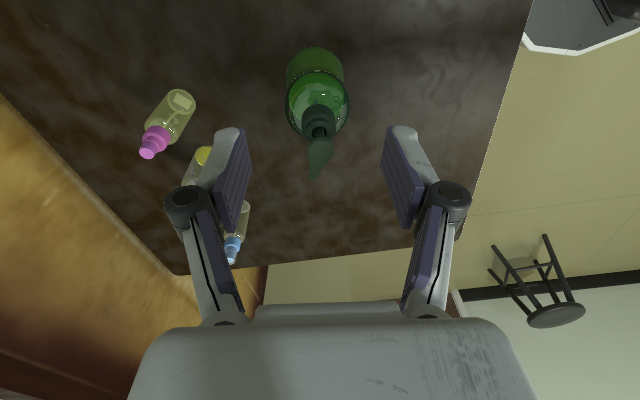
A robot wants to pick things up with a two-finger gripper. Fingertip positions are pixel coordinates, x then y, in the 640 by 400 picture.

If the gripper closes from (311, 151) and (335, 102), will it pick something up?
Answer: No

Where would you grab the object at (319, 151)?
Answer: [[292, 134], [335, 150]]

